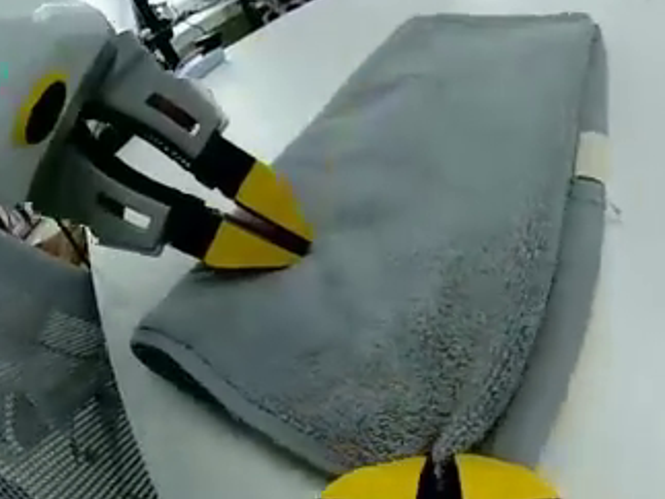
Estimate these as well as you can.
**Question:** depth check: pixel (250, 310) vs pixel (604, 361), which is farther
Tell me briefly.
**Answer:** Pixel (250, 310) is the more distant one.

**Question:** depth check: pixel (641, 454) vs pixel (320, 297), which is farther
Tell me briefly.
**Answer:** Pixel (320, 297) is the more distant one.

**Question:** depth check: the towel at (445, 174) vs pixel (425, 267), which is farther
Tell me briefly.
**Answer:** The towel at (445, 174) is the more distant one.

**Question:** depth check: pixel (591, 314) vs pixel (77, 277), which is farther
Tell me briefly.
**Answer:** Pixel (77, 277) is the more distant one.

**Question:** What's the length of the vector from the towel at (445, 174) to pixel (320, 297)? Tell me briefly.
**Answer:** About 83 mm, straight-line.

